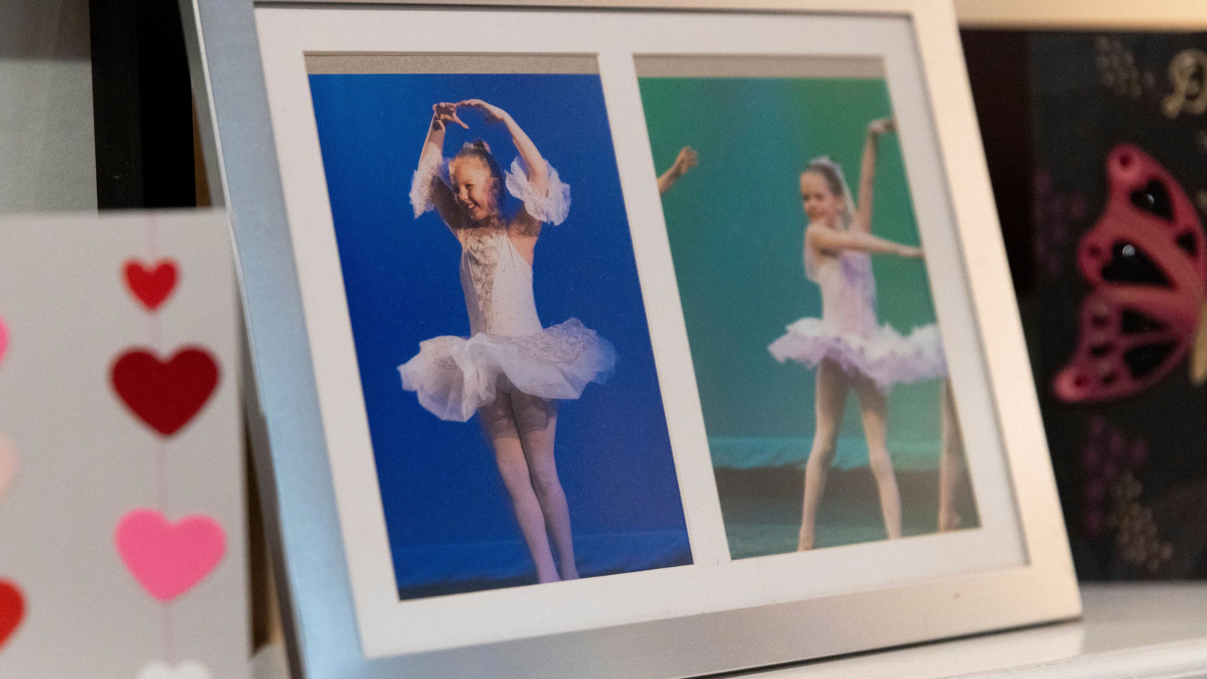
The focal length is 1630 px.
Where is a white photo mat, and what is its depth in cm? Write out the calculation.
Position in the image: (660, 307)
Edge pixels: (255, 12), (1018, 567)
Size in the image = √((1018 - 255)² + (567 - 12)²) = 944 px
Physical size ≈ 30.1 cm
Distance from the camera = focal length · physical size / size in the image = 1630 · 30.1 / 944 = 52.0 cm
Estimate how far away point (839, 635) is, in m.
0.512
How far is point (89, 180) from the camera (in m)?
0.527
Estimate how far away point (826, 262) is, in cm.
56.0
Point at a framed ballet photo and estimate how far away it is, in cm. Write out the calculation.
Position in the image: (616, 318)
Edge pixels: (197, 95), (1071, 571)
Size in the image = √((1071 - 197)² + (571 - 95)²) = 995 px
Physical size ≈ 31.7 cm
Distance from the camera = focal length · physical size / size in the image = 1630 · 31.7 / 995 = 51.9 cm
